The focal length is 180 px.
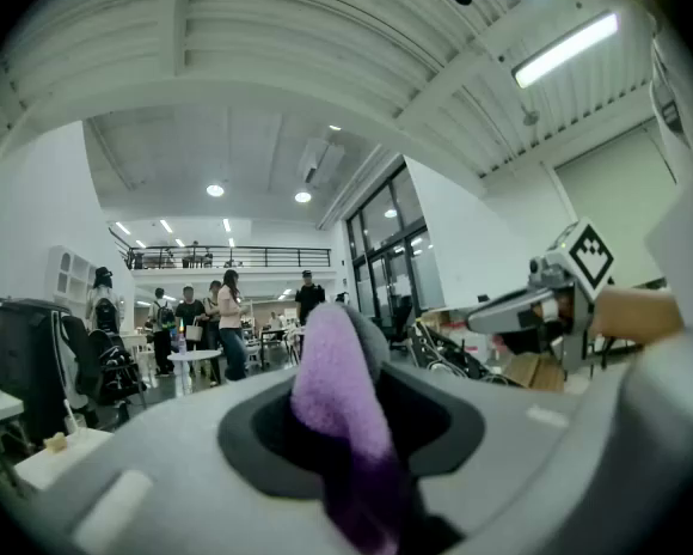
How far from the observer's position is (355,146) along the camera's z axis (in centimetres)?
477.8

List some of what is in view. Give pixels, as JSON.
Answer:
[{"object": "purple cloth", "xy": [338, 409]}]

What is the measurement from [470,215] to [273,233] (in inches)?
255.39

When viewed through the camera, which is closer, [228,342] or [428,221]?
[228,342]

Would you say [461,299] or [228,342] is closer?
[228,342]

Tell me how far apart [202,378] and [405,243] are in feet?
16.832

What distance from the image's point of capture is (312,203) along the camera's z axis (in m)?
7.164

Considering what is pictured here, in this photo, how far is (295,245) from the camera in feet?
22.737

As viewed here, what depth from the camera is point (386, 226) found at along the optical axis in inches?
201.89

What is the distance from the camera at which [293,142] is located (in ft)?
14.803

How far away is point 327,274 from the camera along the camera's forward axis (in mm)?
7051

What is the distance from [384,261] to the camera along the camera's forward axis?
202.83 inches

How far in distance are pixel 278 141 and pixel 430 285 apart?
5.760m

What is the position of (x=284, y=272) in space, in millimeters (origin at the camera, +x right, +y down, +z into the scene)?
(-2223, -193, 6281)

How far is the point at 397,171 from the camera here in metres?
4.493

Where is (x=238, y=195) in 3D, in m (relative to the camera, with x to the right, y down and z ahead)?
(-4.179, -3.170, 5.945)

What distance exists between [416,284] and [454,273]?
4.180 feet

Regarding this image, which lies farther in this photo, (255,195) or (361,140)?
(255,195)
